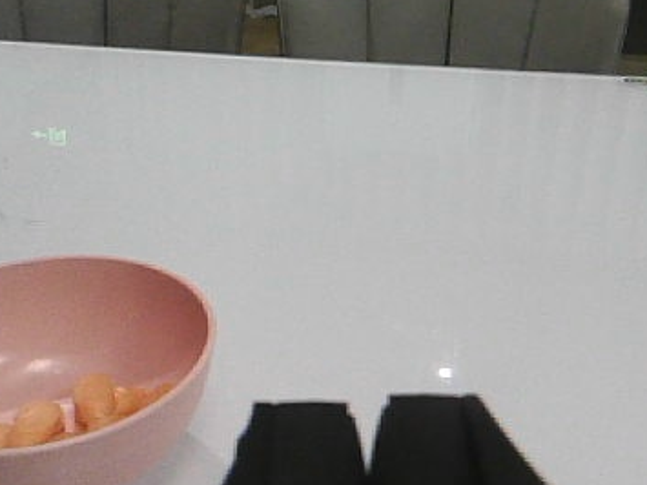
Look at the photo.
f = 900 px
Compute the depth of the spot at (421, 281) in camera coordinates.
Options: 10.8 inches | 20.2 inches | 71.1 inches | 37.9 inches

20.2 inches

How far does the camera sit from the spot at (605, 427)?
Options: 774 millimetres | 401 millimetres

401 millimetres

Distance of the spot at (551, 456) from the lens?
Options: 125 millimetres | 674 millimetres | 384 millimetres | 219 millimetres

384 millimetres

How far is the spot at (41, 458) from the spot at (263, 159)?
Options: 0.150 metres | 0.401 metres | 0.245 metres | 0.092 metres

0.401 metres

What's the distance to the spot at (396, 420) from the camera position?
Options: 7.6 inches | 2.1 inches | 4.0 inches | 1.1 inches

4.0 inches

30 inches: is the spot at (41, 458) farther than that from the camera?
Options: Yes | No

No

